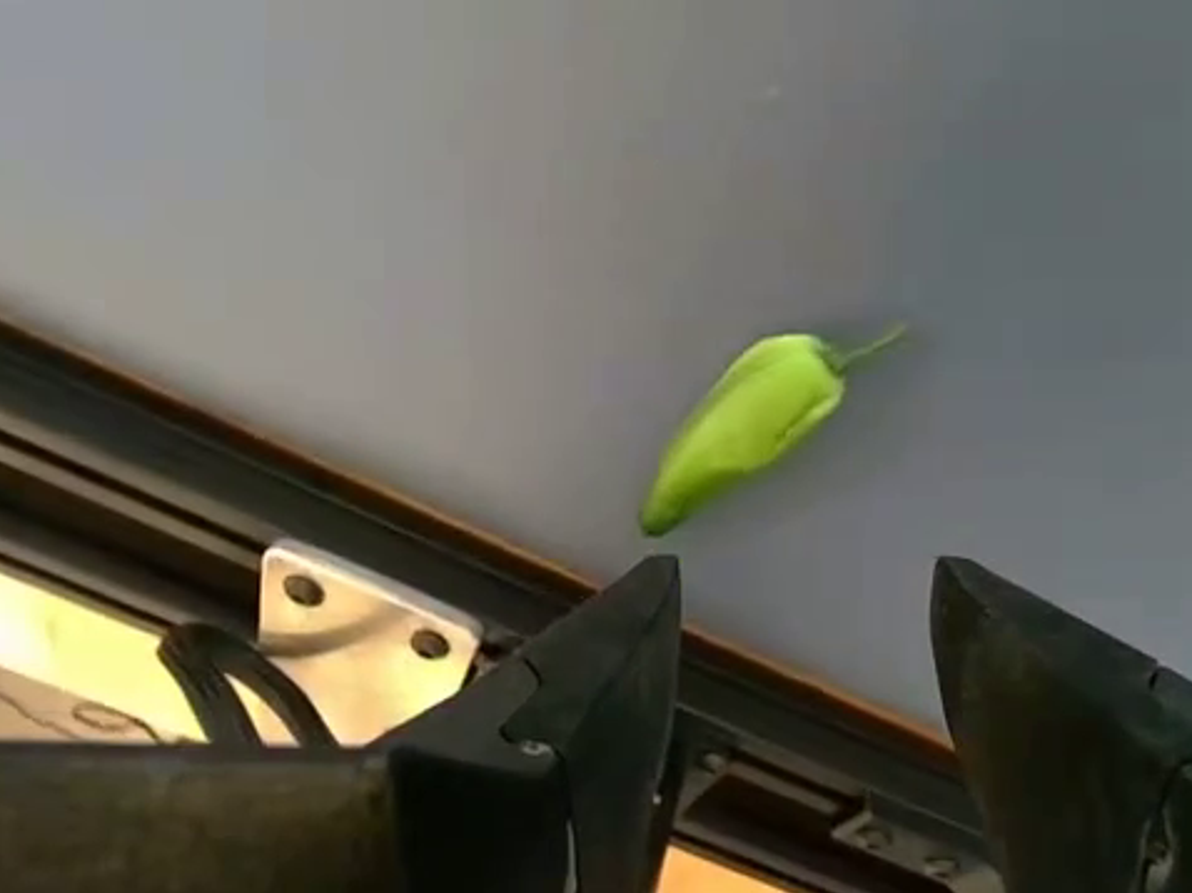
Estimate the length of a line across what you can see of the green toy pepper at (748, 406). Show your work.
Physical size: about 1.9 cm
Edge pixels: (720, 377), (792, 450)
Apparent size = sqrt((792 - 720)^2 + (450 - 377)^2) = 103 px
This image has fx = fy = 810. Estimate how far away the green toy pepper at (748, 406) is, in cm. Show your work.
Depth = focal length * physical size / apparent size = 810 * 1.9 / 103 = 14.9 cm
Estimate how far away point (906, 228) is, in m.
0.125
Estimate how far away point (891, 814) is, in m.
0.208
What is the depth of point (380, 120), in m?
0.127
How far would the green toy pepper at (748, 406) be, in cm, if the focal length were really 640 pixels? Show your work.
Depth = focal length * physical size / apparent size = 640 * 1.9 / 103 = 11.8 cm
